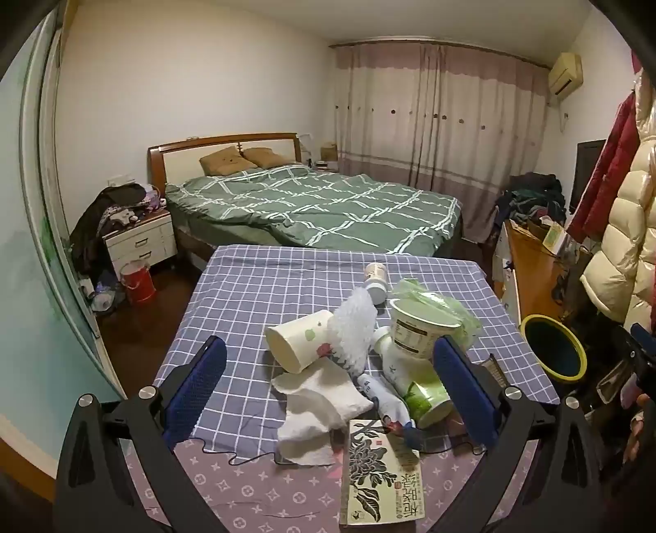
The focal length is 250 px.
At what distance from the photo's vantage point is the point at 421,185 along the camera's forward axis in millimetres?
2902

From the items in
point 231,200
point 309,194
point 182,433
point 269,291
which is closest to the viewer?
point 182,433

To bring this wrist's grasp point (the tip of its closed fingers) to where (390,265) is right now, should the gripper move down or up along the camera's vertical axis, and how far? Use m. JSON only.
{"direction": "up", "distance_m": 0.046}

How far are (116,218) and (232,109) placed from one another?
1.62m

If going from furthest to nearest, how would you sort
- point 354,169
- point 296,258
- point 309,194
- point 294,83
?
point 354,169 > point 294,83 > point 309,194 > point 296,258

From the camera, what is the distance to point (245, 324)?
0.39 meters

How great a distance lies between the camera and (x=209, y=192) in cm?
175.6

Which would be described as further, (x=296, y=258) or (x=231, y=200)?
(x=231, y=200)

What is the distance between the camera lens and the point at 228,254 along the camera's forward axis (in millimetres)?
555

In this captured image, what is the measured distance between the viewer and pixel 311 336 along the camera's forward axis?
306 millimetres

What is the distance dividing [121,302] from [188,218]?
0.84 metres

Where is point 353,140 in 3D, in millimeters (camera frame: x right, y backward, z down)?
(396, -3157, -1810)

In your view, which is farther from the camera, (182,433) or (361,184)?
(361,184)

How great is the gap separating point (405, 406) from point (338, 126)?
3692 millimetres

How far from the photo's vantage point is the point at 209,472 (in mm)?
180

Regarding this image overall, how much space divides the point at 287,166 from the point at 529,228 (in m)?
2.38

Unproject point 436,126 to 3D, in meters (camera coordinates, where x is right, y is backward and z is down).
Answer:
(1.349, -2.494, -1.747)

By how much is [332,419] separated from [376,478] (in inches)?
3.18

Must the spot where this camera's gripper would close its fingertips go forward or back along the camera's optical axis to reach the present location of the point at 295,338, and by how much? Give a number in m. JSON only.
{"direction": "forward", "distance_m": 0.163}

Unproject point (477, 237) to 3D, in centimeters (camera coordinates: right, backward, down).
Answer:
(186.8, -268.5, -41.1)

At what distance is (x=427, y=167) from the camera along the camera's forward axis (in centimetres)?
276.8

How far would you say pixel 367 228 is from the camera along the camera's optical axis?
4.016 feet

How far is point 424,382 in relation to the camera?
24.5 centimetres

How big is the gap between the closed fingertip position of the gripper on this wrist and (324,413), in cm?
15.5

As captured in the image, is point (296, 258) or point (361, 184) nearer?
point (296, 258)

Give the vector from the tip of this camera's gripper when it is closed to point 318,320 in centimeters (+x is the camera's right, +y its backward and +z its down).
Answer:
(-0.8, -19.8, 3.1)

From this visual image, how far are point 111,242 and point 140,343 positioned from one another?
756mm
